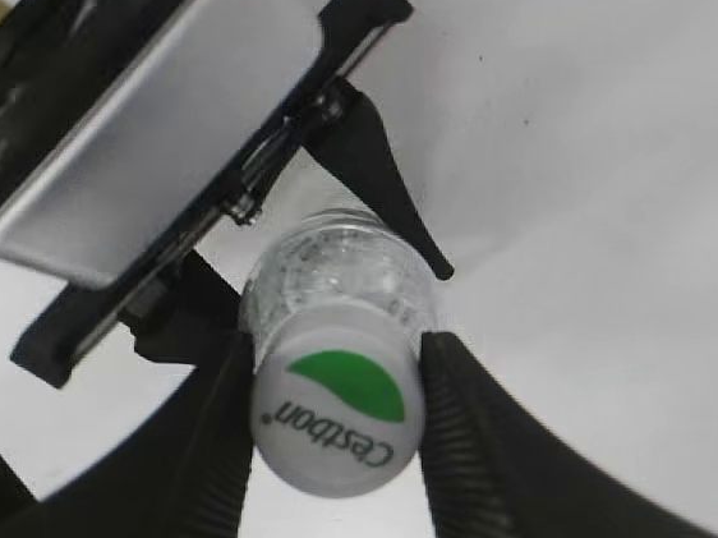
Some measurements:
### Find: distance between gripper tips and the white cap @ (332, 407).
Around 11 mm

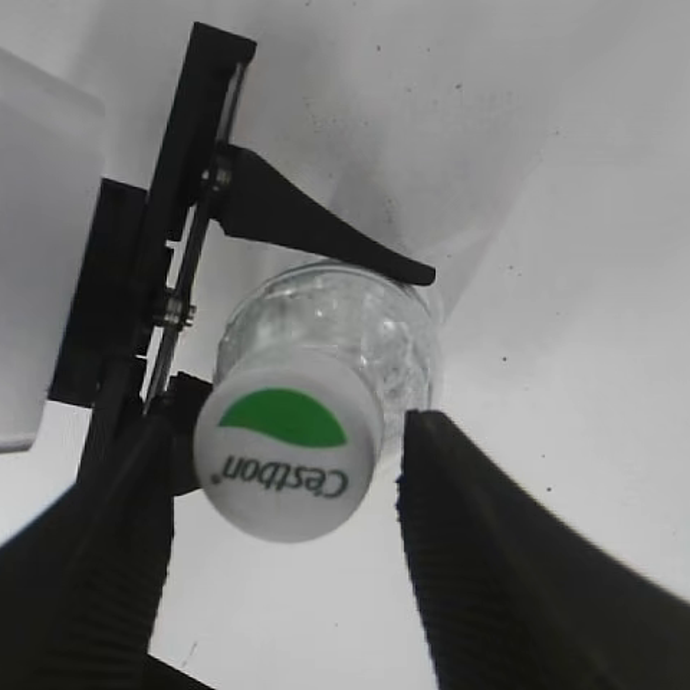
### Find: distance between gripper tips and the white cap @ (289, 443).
Around 6 mm

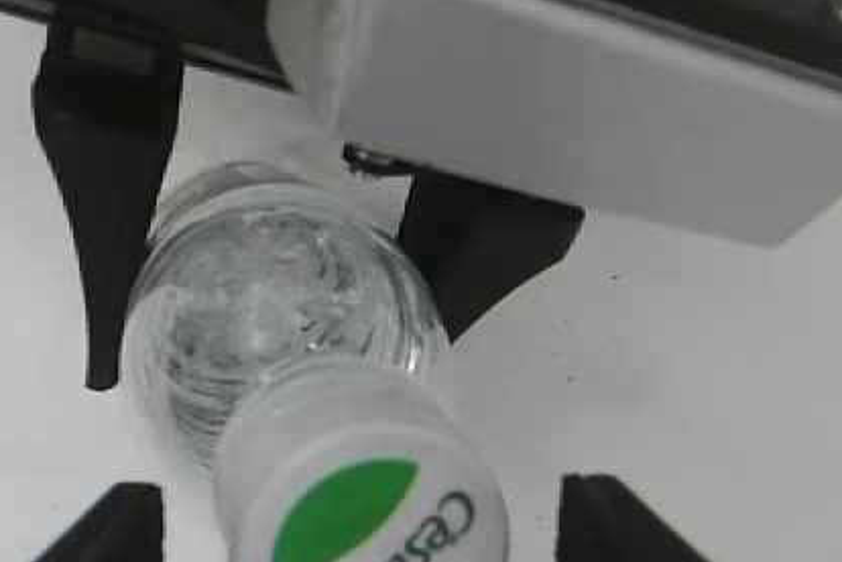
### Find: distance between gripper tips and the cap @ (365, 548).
Around 5 mm

